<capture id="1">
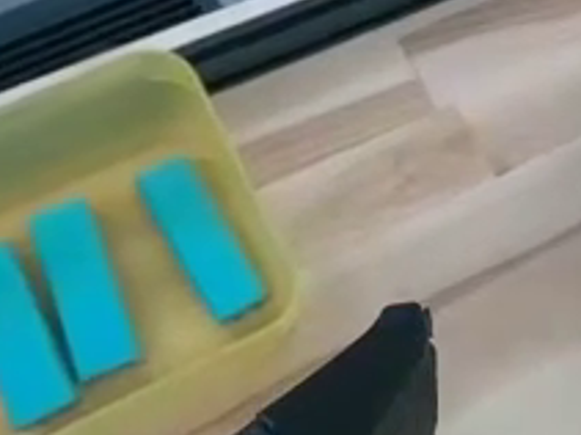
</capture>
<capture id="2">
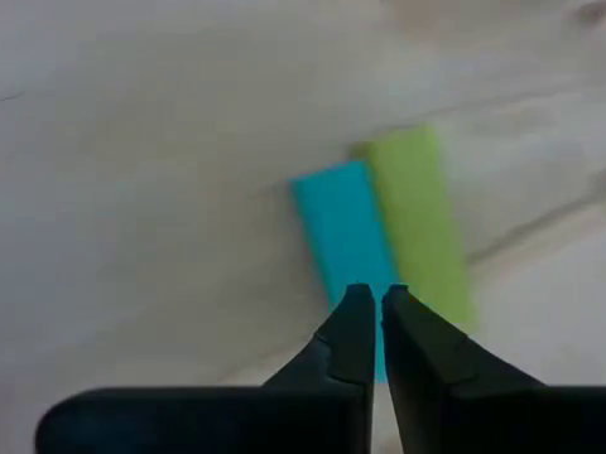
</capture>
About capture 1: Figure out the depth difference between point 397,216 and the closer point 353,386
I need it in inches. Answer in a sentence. The additional distance from the camera to point 397,216, beyond point 353,386, is 13.0 in.
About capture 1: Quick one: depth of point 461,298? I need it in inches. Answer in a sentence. In camera coordinates, point 461,298 has a depth of 15.7 in.
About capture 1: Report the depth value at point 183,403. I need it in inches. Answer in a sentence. Point 183,403 lies at roughly 15.6 in from the camera.
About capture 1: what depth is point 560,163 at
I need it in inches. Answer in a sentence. The photo places point 560,163 at a depth of 16.3 in.
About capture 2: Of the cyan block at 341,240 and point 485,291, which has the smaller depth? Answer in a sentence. Depth-wise, of the cyan block at 341,240 and point 485,291, the nearer is the cyan block at 341,240.
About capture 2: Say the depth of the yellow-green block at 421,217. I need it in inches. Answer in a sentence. Along the camera's viewing axis, the yellow-green block at 421,217 is 5.6 in out.
